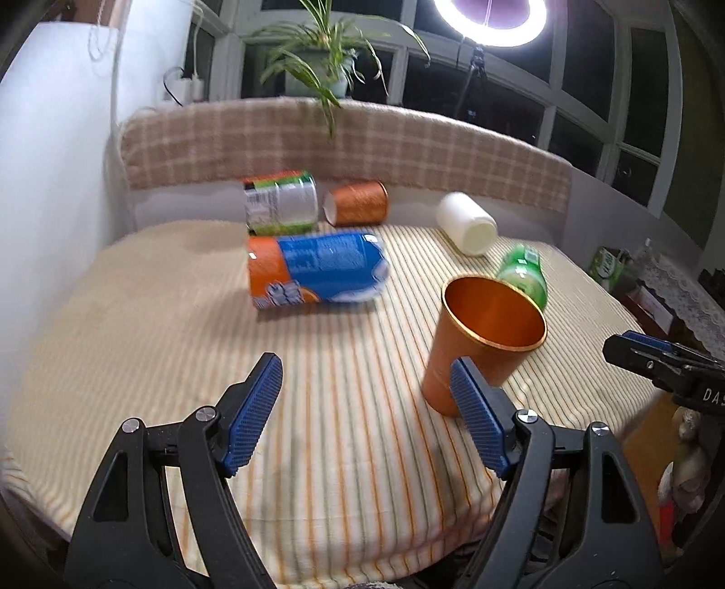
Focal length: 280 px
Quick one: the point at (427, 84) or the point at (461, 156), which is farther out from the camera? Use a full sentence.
Of the point at (461, 156) and the point at (427, 84), the one with the larger depth is the point at (427, 84).
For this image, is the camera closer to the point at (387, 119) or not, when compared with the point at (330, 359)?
No
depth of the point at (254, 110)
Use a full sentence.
From where the picture was taken, the point at (254, 110) is about 34 centimeters away.
